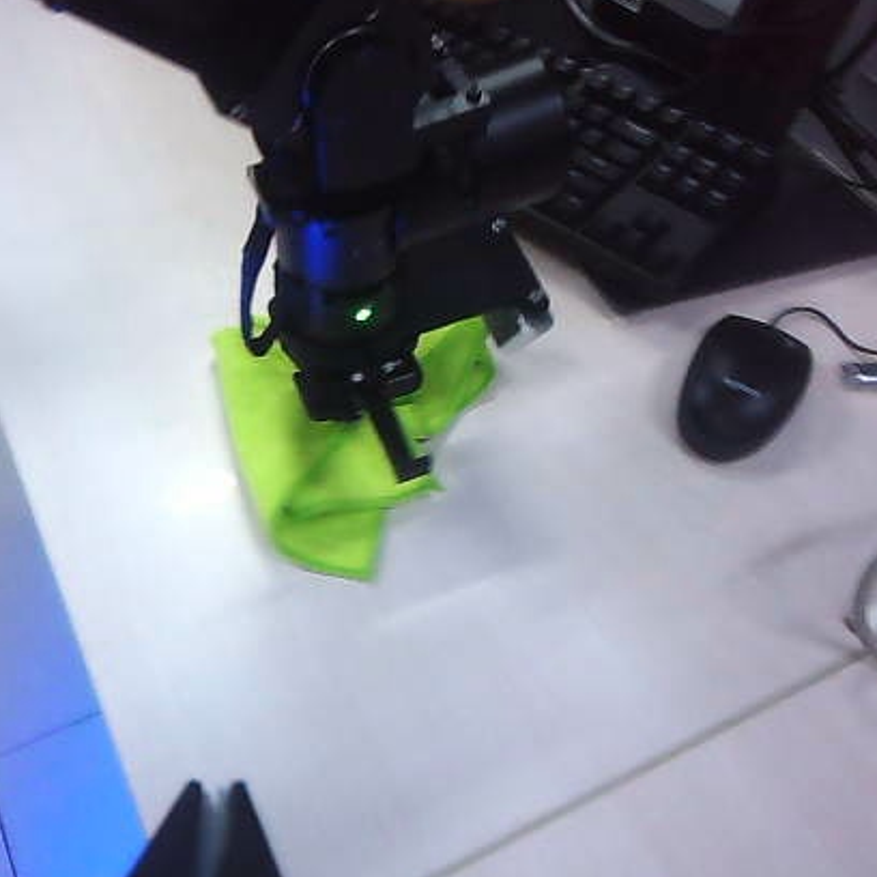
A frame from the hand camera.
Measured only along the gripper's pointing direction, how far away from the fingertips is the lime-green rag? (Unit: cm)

approx. 34.2 centimeters

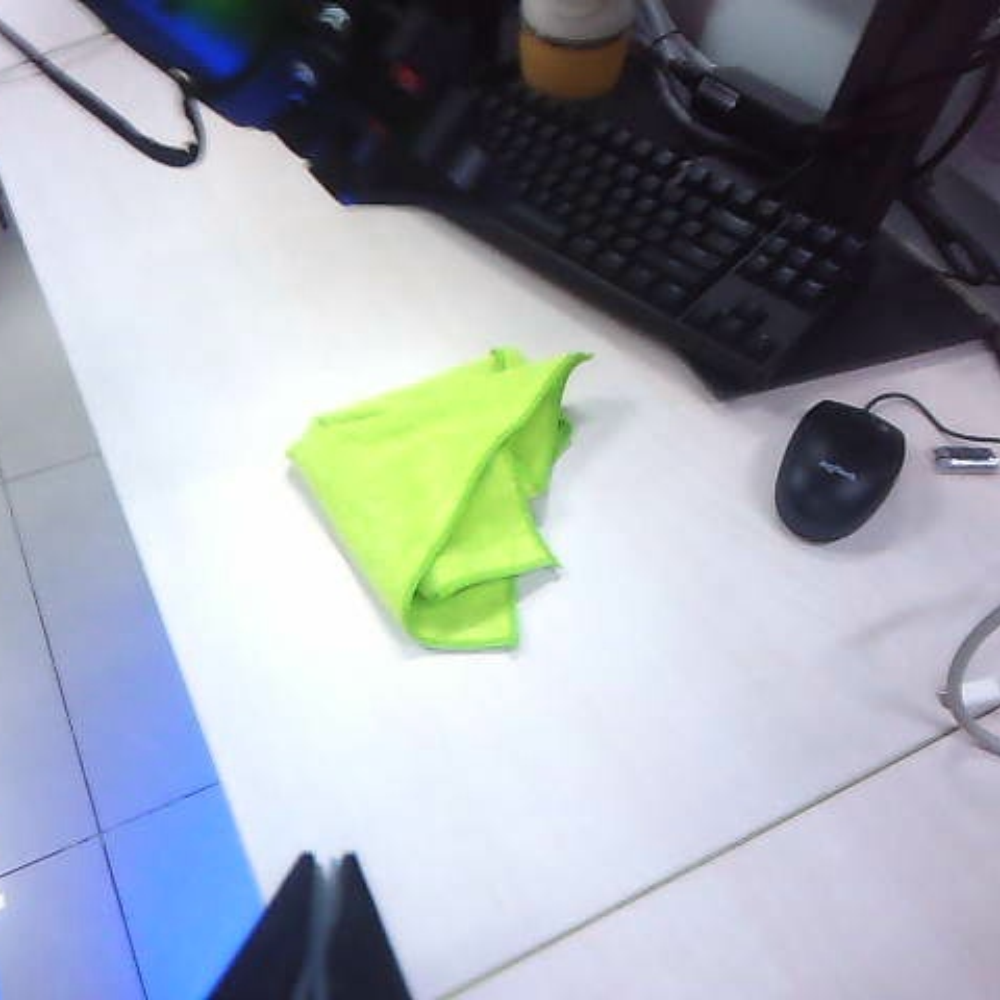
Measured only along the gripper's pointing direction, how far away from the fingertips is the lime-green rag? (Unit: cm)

approx. 40.2 centimeters

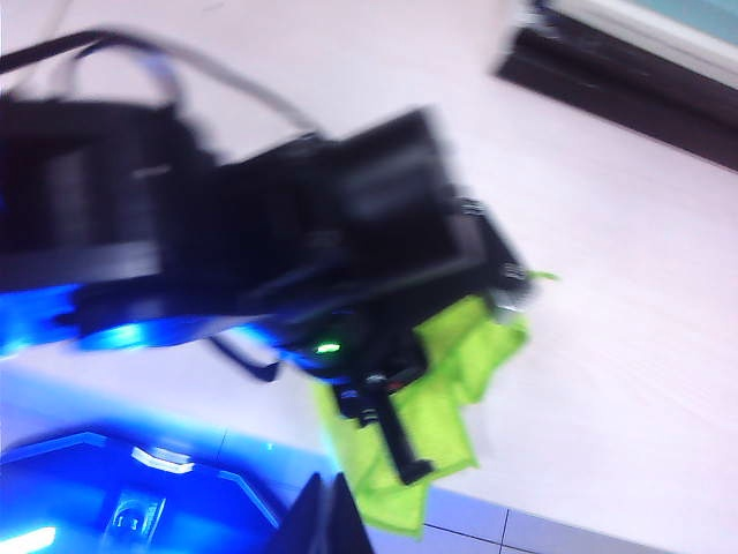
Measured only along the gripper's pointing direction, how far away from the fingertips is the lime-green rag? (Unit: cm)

approx. 22.3 centimeters

